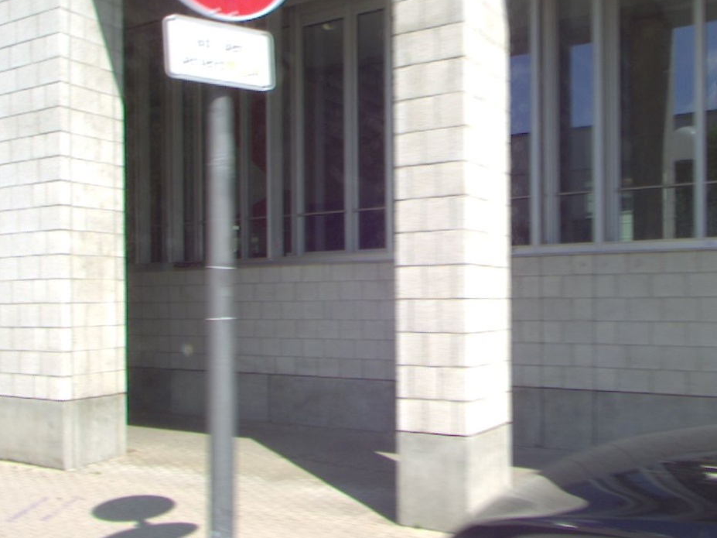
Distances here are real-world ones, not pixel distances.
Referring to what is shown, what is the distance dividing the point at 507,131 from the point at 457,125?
59cm

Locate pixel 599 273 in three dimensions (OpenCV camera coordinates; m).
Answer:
(2.15, 0.04, 6.62)

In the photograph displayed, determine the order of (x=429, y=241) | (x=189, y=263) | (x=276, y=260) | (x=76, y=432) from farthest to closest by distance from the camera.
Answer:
(x=189, y=263) > (x=276, y=260) > (x=76, y=432) > (x=429, y=241)

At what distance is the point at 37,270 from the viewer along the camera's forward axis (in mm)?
6872

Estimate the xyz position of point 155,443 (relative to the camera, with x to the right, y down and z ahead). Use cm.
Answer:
(-200, 166, 766)

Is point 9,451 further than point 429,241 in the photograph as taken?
Yes

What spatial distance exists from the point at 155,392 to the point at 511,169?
250 inches

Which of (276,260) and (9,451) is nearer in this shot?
(9,451)

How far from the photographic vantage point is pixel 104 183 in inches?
276

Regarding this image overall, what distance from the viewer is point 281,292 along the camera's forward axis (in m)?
8.67

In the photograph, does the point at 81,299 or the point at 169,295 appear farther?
the point at 169,295

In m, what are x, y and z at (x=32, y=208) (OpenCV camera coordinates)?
(-2.83, -0.50, 6.91)

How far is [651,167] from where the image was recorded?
9.26 metres

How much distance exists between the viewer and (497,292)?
4.83m

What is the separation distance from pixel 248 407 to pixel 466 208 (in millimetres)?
5181

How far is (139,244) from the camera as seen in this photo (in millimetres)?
10035

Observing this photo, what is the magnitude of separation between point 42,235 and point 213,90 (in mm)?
4389

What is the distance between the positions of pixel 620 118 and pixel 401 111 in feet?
10.3

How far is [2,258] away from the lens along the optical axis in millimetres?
7150

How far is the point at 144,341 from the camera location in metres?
9.94

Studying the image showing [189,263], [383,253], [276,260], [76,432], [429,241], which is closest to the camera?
[429,241]

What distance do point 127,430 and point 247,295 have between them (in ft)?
7.60

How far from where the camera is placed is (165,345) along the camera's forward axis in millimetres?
9743
